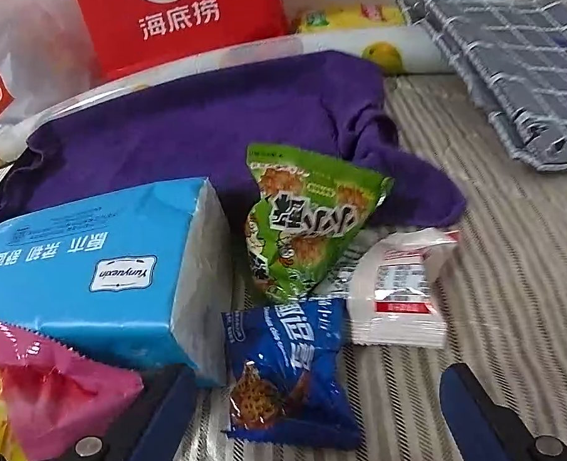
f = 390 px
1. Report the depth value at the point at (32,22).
Roughly 0.350 m.
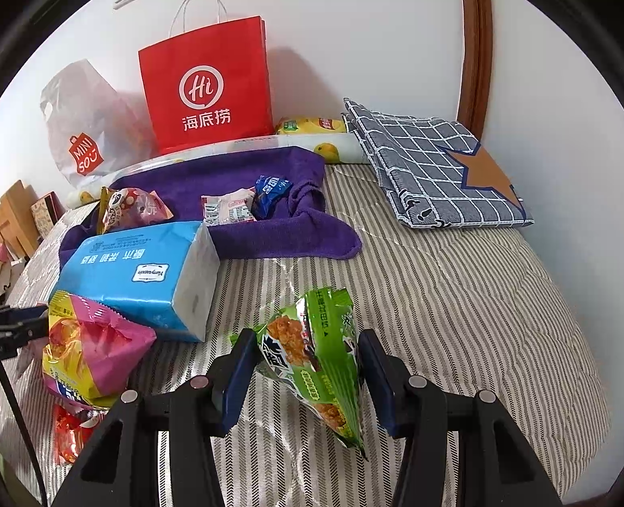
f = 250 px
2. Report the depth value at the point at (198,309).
Roughly 0.162 m.
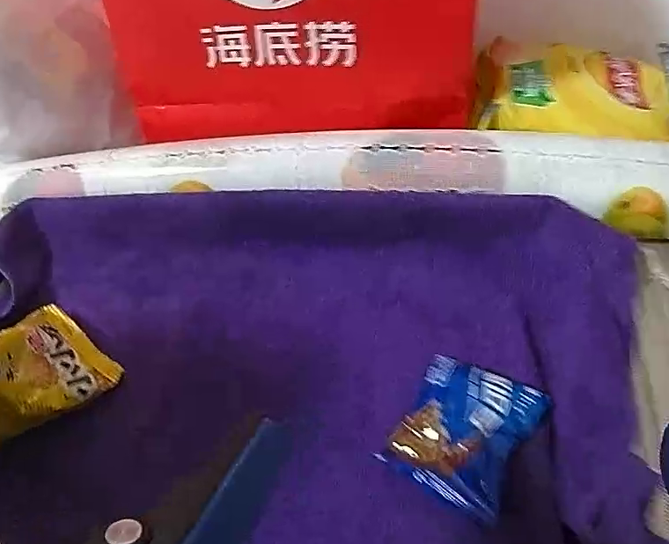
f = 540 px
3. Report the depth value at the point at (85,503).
Roughly 0.209 m.
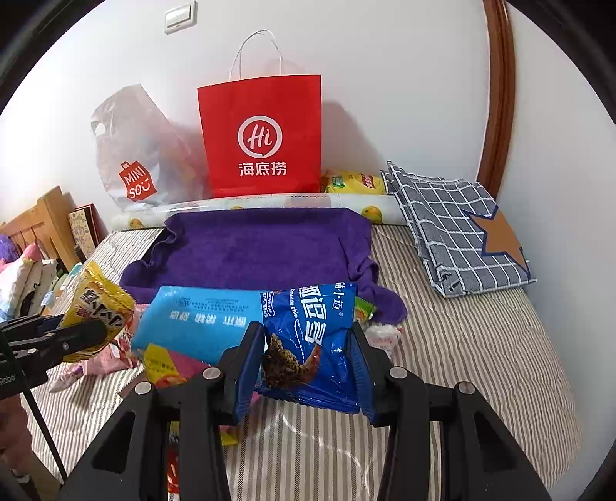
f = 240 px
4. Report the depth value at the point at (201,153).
Roughly 0.470 m.
